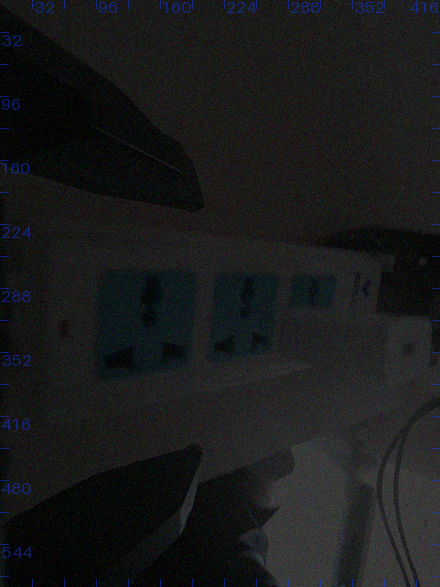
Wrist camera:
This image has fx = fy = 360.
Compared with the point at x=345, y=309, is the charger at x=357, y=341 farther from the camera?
No.

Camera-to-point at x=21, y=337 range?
Somewhere near 4.2 inches.

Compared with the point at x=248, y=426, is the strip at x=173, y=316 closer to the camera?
Yes.

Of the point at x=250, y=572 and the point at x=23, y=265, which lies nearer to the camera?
That would be the point at x=23, y=265.

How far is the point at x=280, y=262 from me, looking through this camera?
I'd estimate 6.1 inches.

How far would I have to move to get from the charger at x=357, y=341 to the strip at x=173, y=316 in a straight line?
approx 2.7 inches

